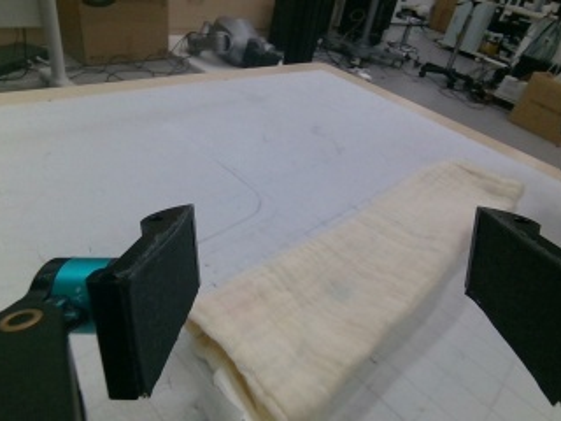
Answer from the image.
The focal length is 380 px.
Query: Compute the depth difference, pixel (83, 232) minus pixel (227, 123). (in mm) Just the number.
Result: -154
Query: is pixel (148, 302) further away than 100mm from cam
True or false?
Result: false
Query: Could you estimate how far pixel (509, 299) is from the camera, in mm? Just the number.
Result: 83
